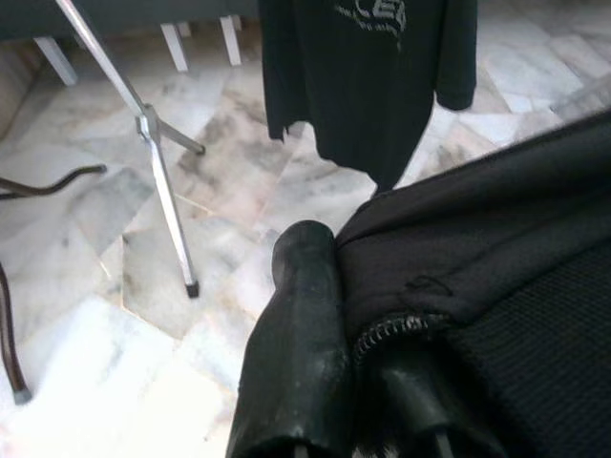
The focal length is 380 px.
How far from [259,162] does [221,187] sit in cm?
12.1

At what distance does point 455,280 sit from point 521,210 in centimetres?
2.0

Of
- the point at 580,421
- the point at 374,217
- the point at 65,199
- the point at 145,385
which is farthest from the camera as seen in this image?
the point at 65,199

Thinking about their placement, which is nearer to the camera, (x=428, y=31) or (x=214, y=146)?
(x=428, y=31)

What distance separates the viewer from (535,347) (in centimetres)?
6.1

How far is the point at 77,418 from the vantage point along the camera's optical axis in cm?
69.2

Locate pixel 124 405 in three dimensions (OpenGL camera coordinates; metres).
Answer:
(-0.329, -0.316, -0.699)

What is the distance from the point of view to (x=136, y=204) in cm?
95.4

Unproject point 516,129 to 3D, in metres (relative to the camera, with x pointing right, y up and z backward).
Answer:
(0.578, 0.284, -1.047)

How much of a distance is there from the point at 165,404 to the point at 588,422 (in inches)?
29.84

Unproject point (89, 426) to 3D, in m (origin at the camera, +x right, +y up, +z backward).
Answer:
(-0.384, -0.344, -0.683)

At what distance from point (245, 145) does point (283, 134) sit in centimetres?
25.7

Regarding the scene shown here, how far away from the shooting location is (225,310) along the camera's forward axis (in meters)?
0.793

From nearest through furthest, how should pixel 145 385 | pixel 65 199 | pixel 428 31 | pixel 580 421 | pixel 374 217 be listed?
pixel 580 421
pixel 374 217
pixel 428 31
pixel 145 385
pixel 65 199

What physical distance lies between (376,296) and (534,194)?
0.035 meters

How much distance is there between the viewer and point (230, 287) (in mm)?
821

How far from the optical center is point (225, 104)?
45.65 inches

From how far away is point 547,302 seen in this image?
6.0cm

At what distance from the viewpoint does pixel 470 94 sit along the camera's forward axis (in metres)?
0.461

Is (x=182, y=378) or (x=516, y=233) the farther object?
(x=182, y=378)

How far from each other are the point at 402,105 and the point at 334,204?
418 mm

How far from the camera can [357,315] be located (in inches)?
2.48

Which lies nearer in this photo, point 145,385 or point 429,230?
point 429,230
